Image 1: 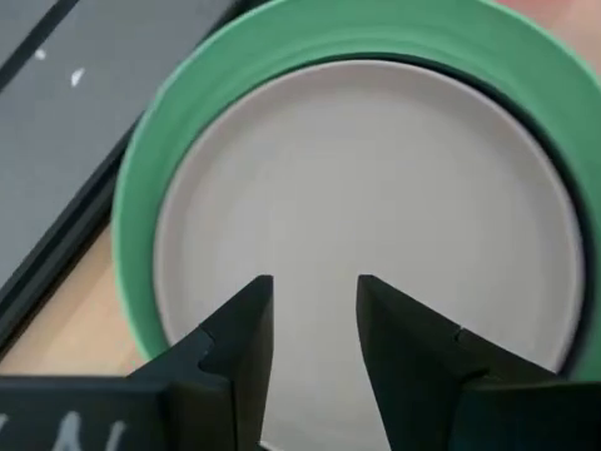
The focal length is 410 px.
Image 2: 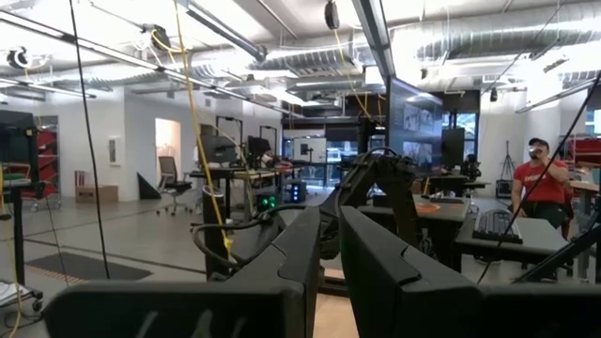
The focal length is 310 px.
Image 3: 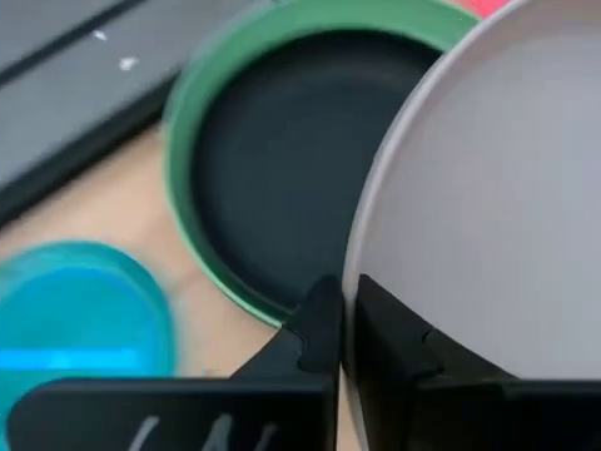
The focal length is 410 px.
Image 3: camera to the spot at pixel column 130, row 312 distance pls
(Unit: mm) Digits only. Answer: 268
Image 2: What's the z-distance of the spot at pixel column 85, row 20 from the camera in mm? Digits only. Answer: 3928
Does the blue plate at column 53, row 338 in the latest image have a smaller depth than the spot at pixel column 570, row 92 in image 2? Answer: Yes.
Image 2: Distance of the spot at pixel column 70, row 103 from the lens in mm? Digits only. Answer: 5855
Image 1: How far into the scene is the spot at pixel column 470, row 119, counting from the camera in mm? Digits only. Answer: 190
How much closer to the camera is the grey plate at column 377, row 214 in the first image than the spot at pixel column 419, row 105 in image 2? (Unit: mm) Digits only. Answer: 1361
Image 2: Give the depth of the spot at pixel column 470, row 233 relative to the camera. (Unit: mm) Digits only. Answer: 1188
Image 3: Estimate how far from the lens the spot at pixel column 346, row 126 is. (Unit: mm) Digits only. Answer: 270
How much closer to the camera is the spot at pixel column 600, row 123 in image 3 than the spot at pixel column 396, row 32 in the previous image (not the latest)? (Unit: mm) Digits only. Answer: 3558
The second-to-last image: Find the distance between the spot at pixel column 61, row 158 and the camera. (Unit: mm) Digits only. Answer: 5949
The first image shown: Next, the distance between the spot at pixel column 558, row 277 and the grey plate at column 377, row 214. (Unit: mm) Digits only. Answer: 79
